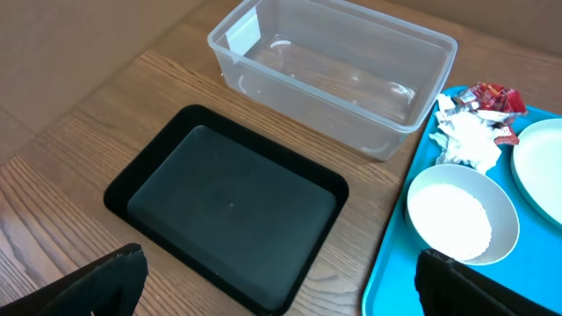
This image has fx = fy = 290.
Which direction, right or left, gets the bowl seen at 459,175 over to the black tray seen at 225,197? left
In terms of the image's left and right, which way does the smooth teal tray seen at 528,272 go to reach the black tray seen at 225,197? left
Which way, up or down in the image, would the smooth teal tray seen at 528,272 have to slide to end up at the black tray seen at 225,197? up
